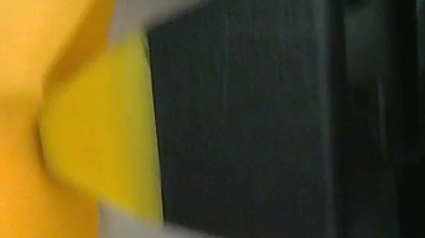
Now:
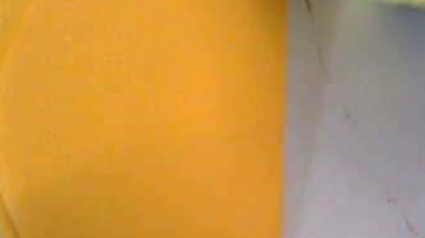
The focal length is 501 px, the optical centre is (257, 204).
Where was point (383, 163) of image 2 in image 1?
out of view
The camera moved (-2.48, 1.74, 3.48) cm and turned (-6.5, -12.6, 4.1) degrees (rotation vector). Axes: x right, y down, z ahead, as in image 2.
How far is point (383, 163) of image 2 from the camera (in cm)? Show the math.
In image 1: out of view, so can't triangulate
Depth ~ 11.2 cm
